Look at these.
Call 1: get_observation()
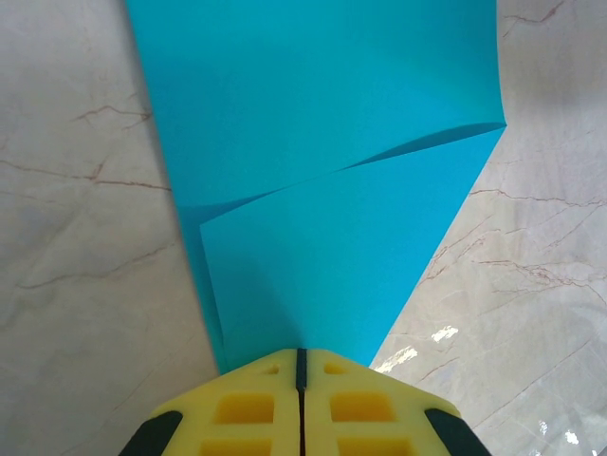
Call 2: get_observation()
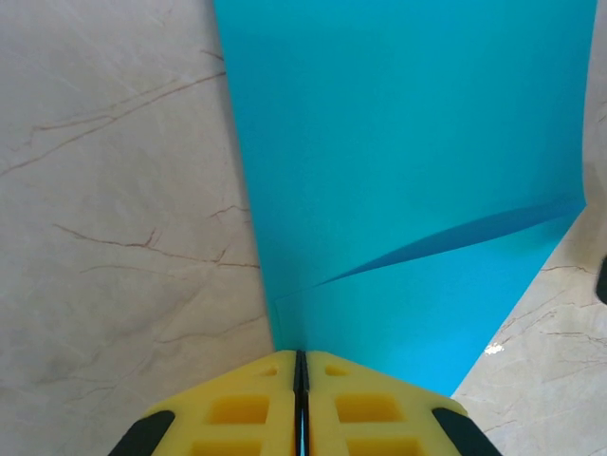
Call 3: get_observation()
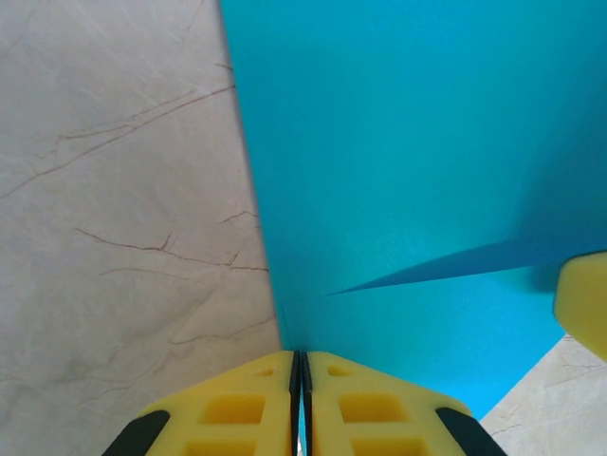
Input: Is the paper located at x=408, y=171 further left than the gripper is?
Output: no
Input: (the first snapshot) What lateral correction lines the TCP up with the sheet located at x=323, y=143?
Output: right: 0.005m
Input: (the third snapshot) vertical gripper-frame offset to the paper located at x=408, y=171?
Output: up: 0.046m
